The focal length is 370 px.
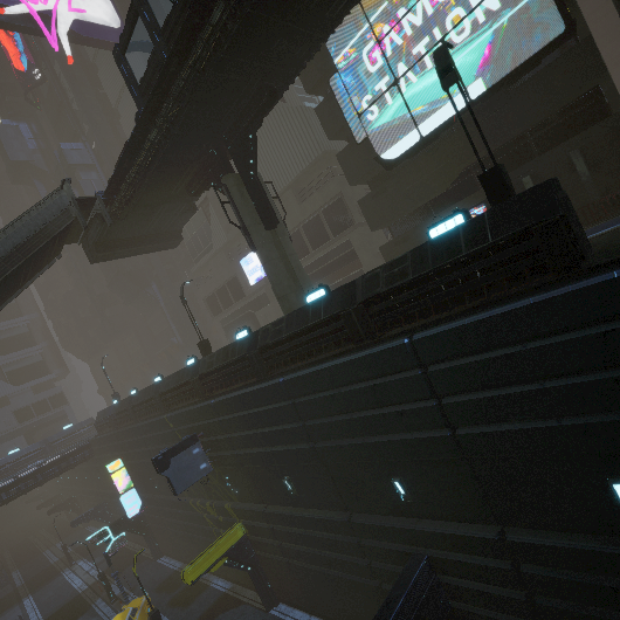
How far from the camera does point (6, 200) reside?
7652cm

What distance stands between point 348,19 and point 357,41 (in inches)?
47.0

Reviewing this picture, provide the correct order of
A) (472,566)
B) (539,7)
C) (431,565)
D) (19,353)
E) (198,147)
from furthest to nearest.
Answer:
(19,353) > (198,147) > (539,7) > (431,565) > (472,566)

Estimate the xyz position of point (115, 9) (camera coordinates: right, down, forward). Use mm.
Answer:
(-19604, -30303, 39133)

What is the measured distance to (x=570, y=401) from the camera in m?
7.87

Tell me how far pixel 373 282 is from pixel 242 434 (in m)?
10.5

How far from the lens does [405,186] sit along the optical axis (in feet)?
65.8

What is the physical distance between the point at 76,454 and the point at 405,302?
40.2m

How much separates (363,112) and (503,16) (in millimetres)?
7178

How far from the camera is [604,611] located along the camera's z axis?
8.77 meters

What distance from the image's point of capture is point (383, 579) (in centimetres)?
1389

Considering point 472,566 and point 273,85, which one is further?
point 273,85

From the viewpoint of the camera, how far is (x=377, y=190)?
69.6 ft

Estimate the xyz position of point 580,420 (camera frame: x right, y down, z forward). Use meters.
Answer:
(5.87, 2.39, 7.87)

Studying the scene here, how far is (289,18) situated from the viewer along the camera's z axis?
1310 cm

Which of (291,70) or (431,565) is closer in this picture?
(431,565)

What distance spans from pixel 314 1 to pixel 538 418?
14589 millimetres

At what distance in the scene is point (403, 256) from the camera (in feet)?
35.2

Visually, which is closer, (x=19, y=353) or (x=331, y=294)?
(x=331, y=294)

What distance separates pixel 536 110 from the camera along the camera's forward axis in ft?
50.6

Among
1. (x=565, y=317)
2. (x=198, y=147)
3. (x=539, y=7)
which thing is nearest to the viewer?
(x=565, y=317)

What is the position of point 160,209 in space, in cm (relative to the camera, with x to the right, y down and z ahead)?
(-883, -593, 2268)

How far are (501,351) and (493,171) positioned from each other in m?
4.91
